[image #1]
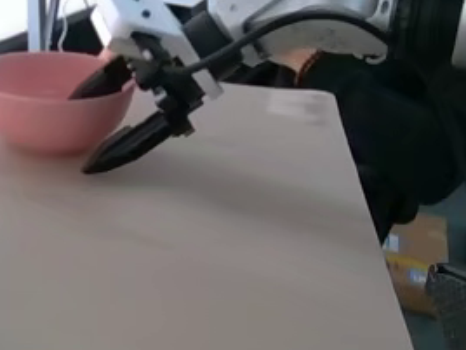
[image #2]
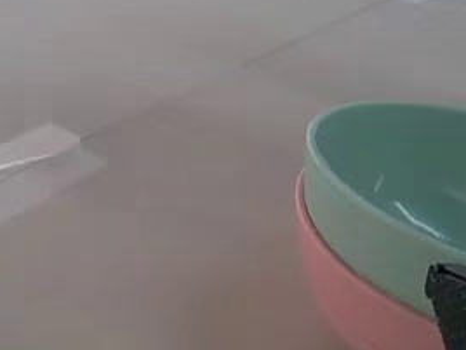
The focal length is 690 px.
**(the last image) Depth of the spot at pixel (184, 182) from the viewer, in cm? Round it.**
39

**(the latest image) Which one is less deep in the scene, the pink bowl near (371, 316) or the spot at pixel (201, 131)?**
pink bowl near (371, 316)

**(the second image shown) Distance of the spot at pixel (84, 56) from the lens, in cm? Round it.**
54

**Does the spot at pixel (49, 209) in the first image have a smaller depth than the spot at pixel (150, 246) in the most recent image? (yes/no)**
No

